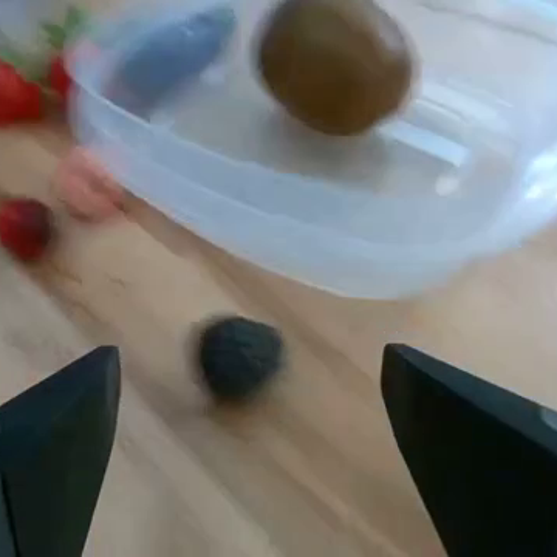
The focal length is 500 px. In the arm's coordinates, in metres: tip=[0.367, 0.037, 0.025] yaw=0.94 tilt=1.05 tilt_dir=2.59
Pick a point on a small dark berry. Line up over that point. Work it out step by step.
Small dark berry: pixel (240, 356)
Spot straight below the gripper: (266, 438)
Offset right in the picture ≈ -0.005 m
Offset up in the picture ≈ 0.016 m
Picture right, in the arm's axes = (cos(yaw), sin(yaw)) = (cos(0.94), sin(0.94)) = (0.590, 0.808)
Picture up, in the arm's axes = (-sin(yaw), cos(yaw)) = (-0.808, 0.590)
Move = offset right × picture right + offset up × picture up = -0.005 × (0.590, 0.808) + 0.016 × (-0.808, 0.590) = (-0.016, 0.005) m
Target = tip + move = (0.367, 0.037) + (-0.016, 0.005) = (0.351, 0.042) m
Length of the move = √((-0.016)² + 0.005²) = 0.017 m
Lined up already (within 0.02 m)? 0.017 < 0.02, so yes
